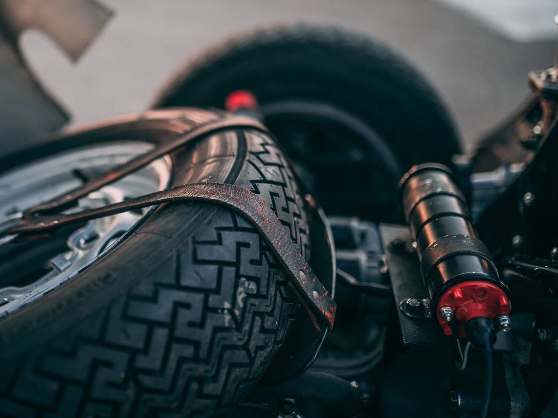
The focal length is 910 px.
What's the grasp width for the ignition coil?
49 mm
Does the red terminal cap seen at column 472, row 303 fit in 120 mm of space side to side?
yes
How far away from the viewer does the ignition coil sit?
682 mm
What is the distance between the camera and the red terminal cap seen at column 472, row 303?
659 mm
